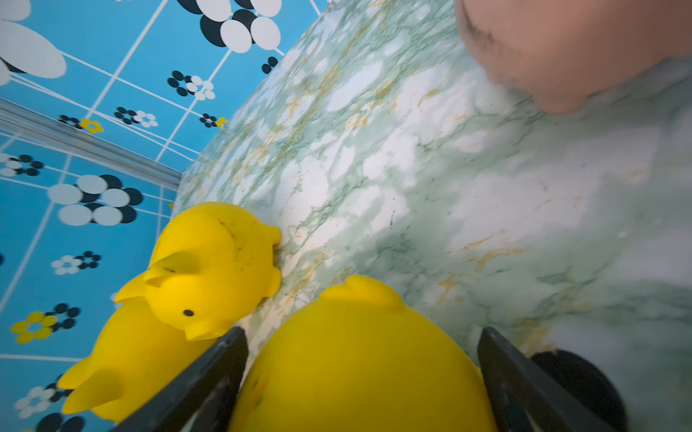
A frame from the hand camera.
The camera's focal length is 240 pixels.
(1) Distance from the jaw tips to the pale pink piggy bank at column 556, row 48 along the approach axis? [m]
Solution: The pale pink piggy bank at column 556, row 48: 0.063 metres.
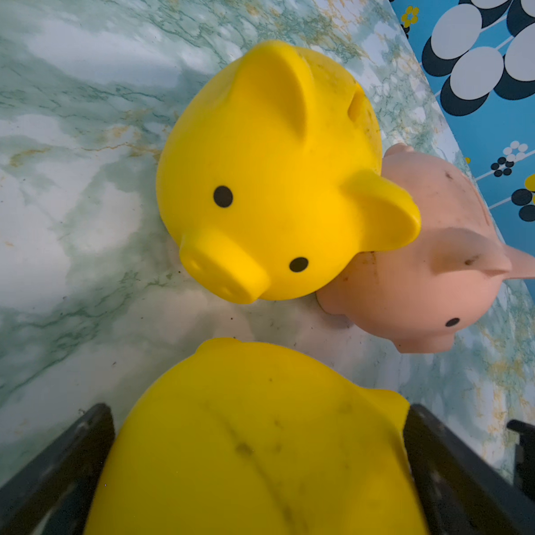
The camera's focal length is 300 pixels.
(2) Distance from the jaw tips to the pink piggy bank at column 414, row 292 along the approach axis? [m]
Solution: The pink piggy bank at column 414, row 292: 0.070 metres.
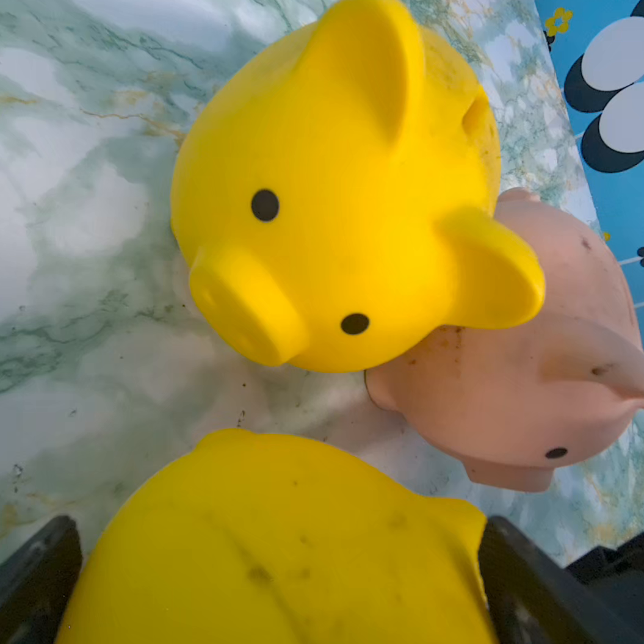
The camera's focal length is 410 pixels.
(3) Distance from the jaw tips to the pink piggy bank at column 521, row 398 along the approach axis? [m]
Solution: The pink piggy bank at column 521, row 398: 0.060 metres.
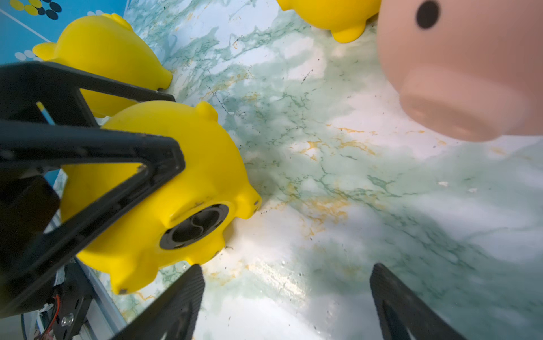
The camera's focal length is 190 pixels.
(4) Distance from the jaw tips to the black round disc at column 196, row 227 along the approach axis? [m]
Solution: The black round disc at column 196, row 227: 0.031 metres.
